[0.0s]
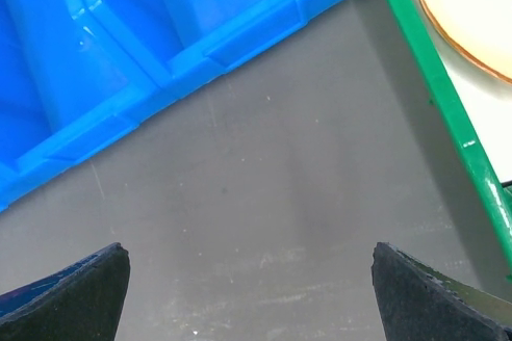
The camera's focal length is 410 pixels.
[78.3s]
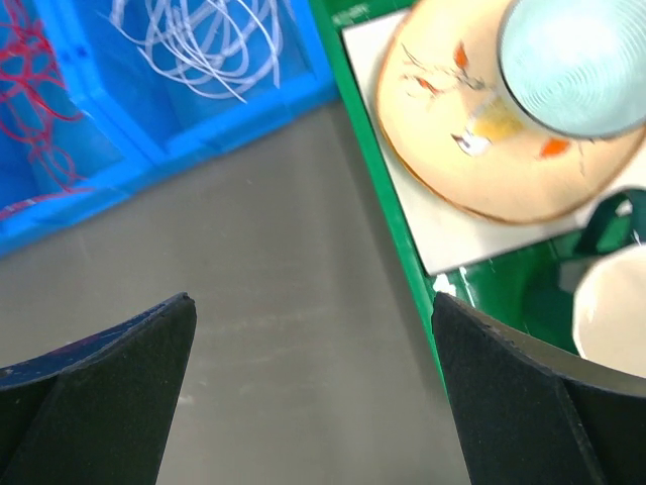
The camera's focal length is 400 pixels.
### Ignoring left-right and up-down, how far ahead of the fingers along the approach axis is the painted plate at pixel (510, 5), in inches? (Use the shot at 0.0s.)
7 inches

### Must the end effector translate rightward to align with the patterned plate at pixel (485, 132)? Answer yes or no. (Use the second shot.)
yes

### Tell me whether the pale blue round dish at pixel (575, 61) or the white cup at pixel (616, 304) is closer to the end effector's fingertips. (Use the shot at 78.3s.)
the white cup

